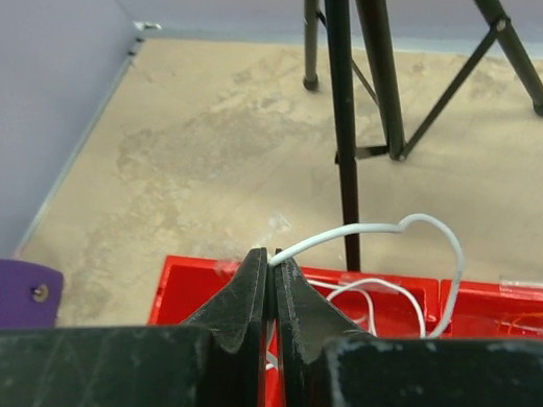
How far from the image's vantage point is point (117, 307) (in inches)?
18.87

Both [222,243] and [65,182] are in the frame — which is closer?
[222,243]

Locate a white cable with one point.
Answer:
[393,228]

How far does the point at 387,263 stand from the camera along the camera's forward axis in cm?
39.1

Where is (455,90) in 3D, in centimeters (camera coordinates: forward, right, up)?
(33.6, 15.1, 9.3)

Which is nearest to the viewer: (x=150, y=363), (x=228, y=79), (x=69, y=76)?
(x=150, y=363)

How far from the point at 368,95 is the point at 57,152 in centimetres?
49.1

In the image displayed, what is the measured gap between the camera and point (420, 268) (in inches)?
14.91

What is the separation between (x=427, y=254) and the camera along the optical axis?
382 mm

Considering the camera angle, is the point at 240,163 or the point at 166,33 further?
the point at 166,33

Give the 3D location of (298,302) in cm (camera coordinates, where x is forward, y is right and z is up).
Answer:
(9.3, 0.6, -2.2)

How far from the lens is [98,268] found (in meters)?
0.513

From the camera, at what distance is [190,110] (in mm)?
572

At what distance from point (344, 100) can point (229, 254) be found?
0.256m

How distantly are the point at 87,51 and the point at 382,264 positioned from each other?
578 millimetres

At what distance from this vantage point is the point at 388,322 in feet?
1.197

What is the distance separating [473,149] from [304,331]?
393mm

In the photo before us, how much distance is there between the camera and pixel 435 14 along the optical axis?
466 millimetres
